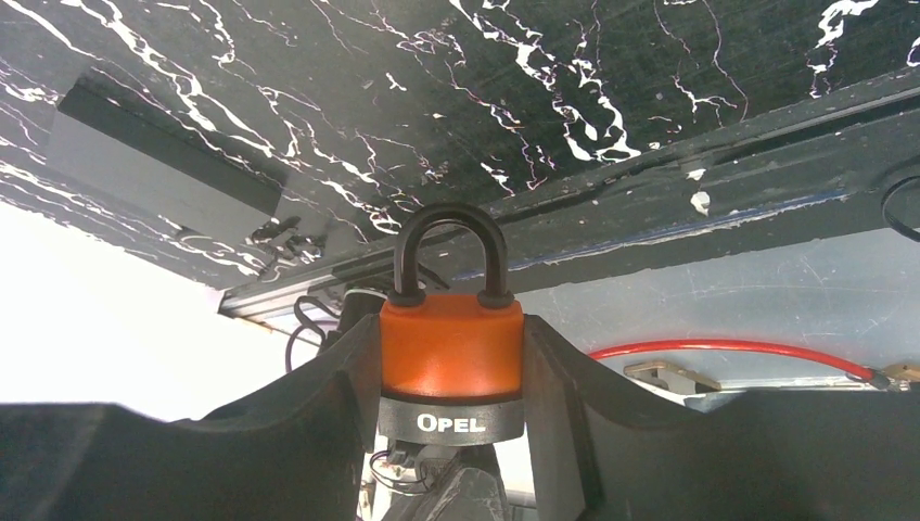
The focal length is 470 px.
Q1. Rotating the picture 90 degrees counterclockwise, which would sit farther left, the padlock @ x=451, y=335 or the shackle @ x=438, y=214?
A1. The shackle.

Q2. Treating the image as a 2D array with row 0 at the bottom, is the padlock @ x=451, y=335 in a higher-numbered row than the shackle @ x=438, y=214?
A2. No.

